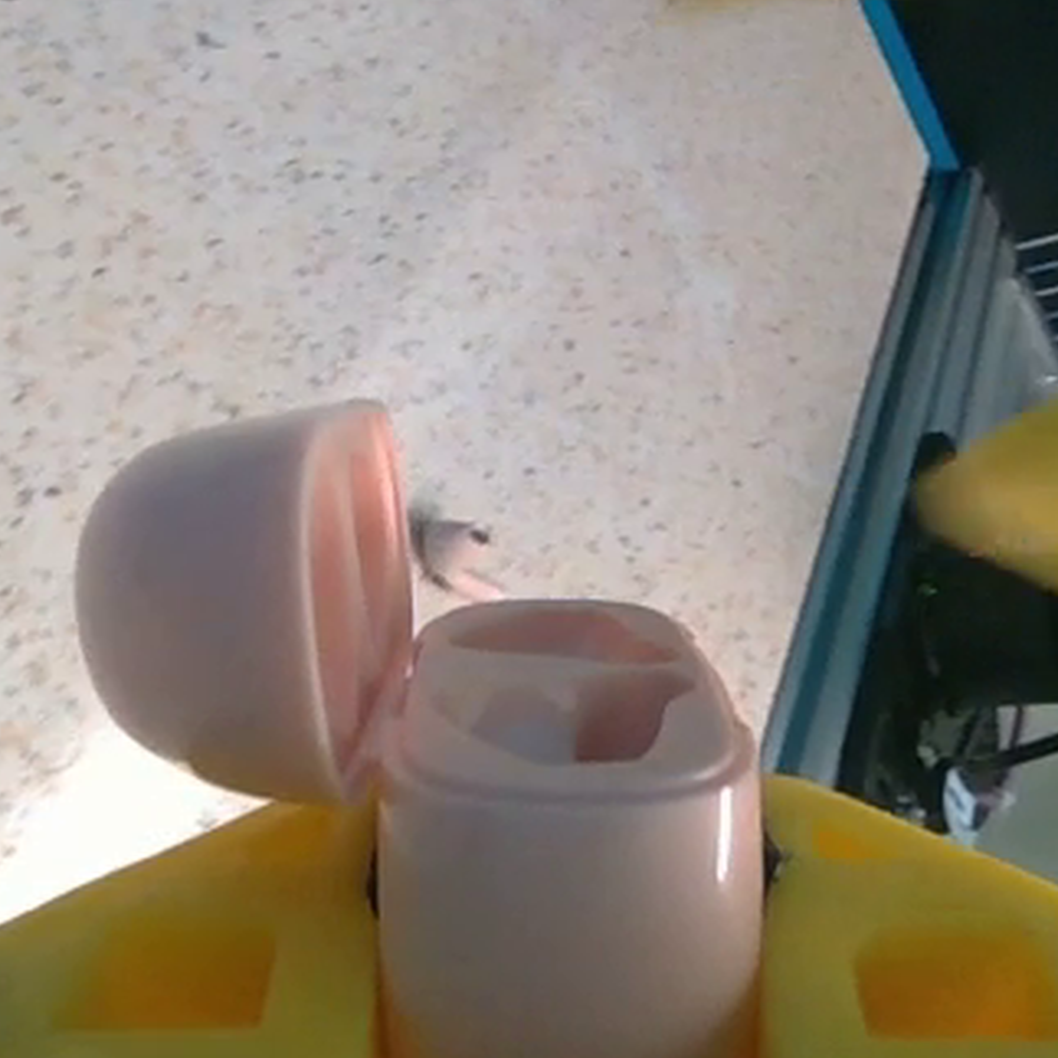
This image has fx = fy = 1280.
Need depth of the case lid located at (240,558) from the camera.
3.0 in
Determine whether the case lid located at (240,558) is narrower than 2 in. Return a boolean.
True
